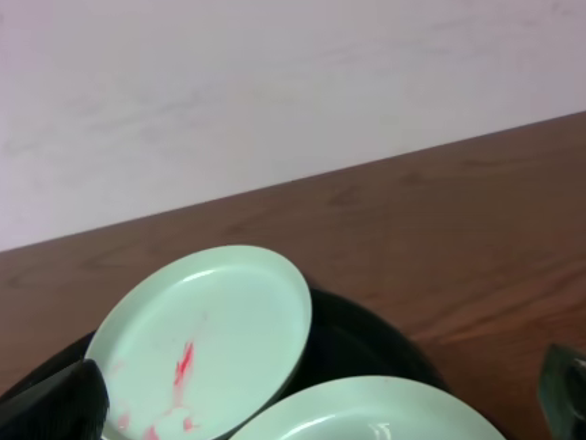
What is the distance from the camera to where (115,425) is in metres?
0.302

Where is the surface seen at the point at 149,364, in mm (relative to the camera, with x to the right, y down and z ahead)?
(-111, 112, 343)

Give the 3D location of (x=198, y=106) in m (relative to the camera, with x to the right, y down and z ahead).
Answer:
(-0.118, -0.143, 0.562)

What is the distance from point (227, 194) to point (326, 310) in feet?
1.057

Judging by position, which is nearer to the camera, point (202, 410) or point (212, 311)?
point (202, 410)

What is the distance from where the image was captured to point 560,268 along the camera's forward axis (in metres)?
0.340

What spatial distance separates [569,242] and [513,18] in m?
0.309

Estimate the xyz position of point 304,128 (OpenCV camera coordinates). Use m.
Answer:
(0.016, -0.121, 0.583)

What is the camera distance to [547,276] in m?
0.335

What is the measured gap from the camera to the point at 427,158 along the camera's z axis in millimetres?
575

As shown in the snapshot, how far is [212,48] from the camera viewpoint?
1.734 ft

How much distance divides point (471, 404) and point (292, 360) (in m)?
0.118

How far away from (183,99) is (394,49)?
0.268 m

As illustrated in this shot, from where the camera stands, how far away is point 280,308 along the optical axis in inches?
13.96

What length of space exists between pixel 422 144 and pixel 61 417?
0.581 metres

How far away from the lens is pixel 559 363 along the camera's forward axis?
0.281 ft

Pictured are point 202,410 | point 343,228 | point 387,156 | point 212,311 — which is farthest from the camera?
point 387,156

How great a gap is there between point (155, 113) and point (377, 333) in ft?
1.330

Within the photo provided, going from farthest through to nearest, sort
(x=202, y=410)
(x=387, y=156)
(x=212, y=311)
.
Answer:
(x=387, y=156), (x=212, y=311), (x=202, y=410)

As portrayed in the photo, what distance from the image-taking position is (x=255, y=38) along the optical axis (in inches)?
20.72

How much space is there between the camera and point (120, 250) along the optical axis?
0.569 metres

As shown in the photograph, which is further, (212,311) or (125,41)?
(125,41)
